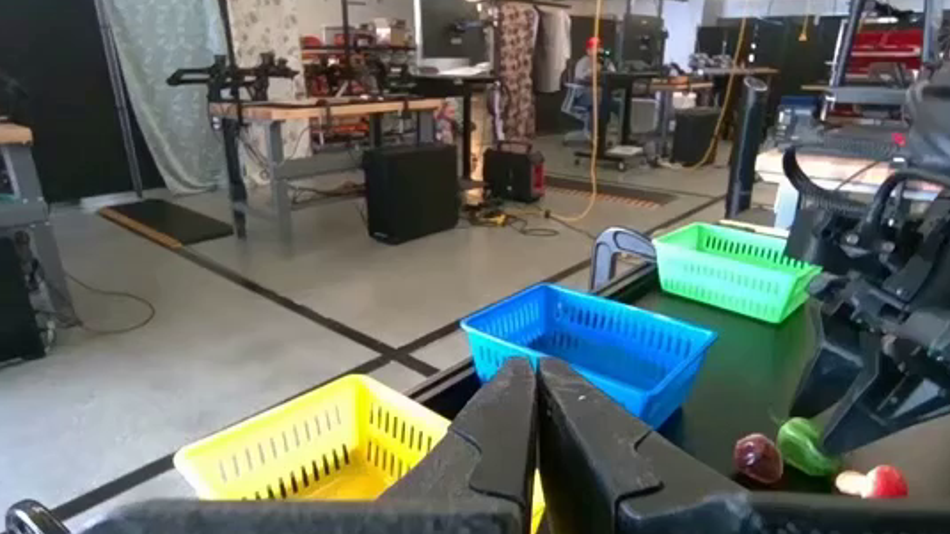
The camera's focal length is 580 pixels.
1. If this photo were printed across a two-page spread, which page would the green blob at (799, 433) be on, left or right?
right
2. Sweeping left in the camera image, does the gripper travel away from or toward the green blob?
away from
